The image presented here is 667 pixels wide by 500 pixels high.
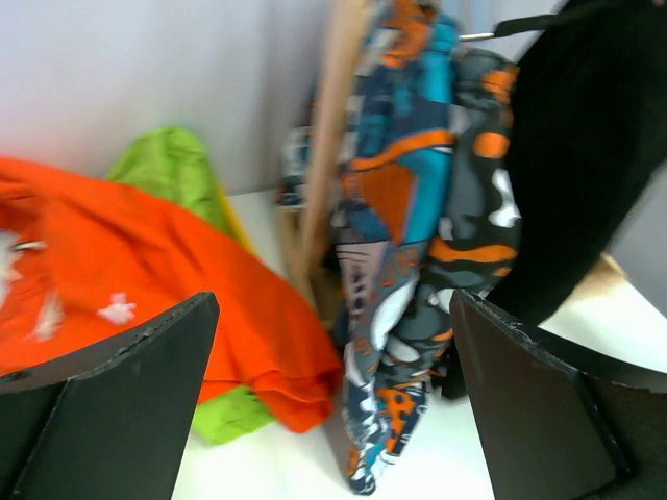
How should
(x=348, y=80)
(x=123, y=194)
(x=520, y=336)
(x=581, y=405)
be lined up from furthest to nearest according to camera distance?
1. (x=123, y=194)
2. (x=348, y=80)
3. (x=520, y=336)
4. (x=581, y=405)

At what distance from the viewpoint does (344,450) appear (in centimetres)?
47.5

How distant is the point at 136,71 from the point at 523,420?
0.583 meters

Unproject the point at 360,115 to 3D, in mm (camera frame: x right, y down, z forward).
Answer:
(20, -112, 340)

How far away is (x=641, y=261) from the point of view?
2.608ft

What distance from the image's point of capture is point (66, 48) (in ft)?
1.542

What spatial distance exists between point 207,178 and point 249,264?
170 mm

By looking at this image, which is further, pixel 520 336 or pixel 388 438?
pixel 388 438

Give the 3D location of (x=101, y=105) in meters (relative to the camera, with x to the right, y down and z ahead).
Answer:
(-0.309, -0.189, 0.532)

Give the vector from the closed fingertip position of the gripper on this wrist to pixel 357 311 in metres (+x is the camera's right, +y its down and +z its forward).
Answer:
(0.021, 0.038, 0.215)

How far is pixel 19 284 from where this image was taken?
0.447m

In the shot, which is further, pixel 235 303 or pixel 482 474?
pixel 482 474

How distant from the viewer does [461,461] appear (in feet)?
1.615

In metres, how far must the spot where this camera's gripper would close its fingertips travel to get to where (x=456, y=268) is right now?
0.155

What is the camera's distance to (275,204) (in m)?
0.731

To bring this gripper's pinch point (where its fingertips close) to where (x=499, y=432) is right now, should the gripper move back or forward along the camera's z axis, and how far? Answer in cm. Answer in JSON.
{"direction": "back", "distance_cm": 4.4}

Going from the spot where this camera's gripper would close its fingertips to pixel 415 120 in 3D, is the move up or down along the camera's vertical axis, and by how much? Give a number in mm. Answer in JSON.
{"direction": "up", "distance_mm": 104}

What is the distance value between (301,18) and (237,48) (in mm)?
96

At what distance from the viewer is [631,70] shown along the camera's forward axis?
27.4cm

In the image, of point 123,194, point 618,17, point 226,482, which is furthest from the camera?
point 123,194

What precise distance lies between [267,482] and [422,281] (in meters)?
0.304

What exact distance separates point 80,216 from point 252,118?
11.39 inches

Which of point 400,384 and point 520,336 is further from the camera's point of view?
point 400,384

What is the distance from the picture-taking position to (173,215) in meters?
0.502

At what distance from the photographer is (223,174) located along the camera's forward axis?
69.1 cm

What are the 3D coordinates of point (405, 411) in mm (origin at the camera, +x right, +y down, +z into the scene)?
(71, 165, 411)

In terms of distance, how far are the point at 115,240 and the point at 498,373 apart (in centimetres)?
45.3
